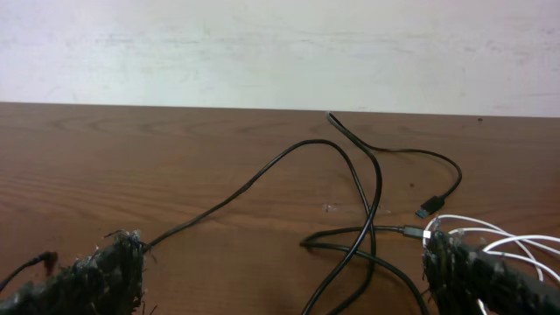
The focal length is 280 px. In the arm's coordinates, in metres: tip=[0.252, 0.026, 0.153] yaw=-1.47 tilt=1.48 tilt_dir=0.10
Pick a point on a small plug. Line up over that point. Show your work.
Small plug: pixel (434, 204)
Where the gripper would land: below the image
Error right in the image ≈ 0.189 m
Error up in the image ≈ 0.210 m
Image right, in the arm's axes = (cos(yaw), sin(yaw)) = (cos(-1.47), sin(-1.47)) = (0.101, -0.995)
Image up, in the arm's axes = (-sin(yaw), cos(yaw)) = (0.995, 0.101)
Move = error right × image right + error up × image up = 0.189 × (0.101, -0.995) + 0.210 × (0.995, 0.101) = (0.228, -0.167) m
New position = tip + move = (0.252, 0.026) + (0.228, -0.167) = (0.480, -0.141) m
Distance to move = √(0.228² + (-0.167)²) = 0.283 m
Lined up already (within 0.02 m)? 0.283 ≥ 0.02, so no
